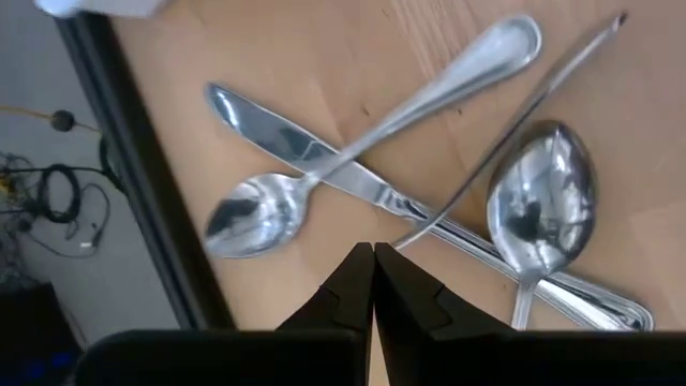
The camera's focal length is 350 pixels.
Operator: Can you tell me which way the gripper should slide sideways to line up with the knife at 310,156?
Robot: left
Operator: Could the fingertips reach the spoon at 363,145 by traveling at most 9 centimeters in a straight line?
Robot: Yes
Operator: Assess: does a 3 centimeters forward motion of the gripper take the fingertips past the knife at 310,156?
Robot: No
